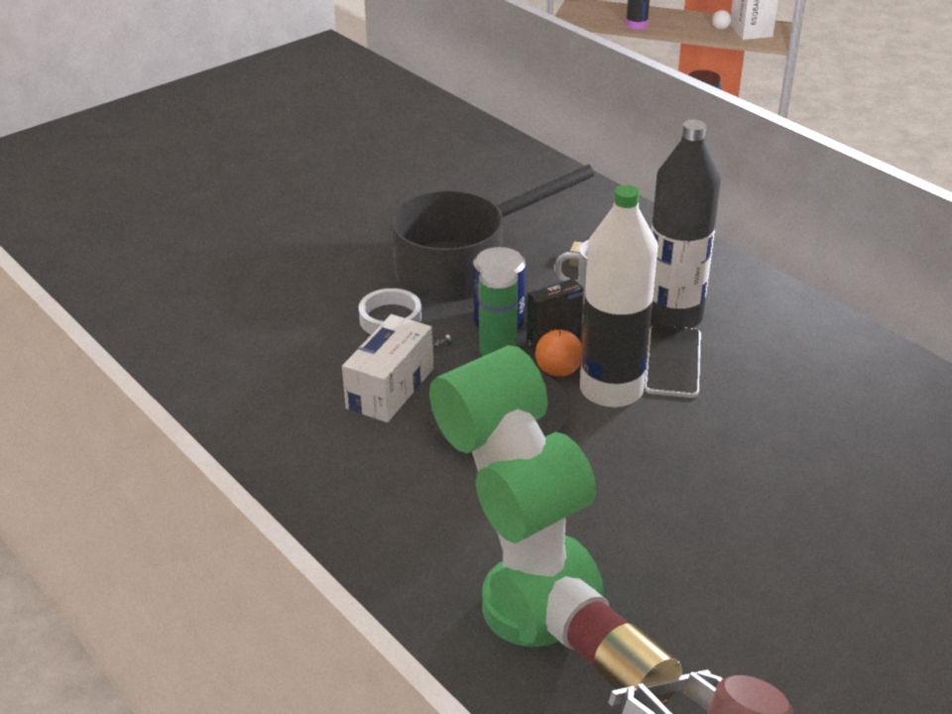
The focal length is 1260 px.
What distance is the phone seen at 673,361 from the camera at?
1.77m

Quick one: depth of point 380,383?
1.64m

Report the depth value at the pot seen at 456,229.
2.01m

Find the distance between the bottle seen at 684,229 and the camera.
1.73m

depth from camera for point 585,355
1.69m

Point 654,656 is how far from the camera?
1.24m

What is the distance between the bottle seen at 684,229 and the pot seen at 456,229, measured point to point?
0.42m

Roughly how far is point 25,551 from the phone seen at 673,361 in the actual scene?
1.35m

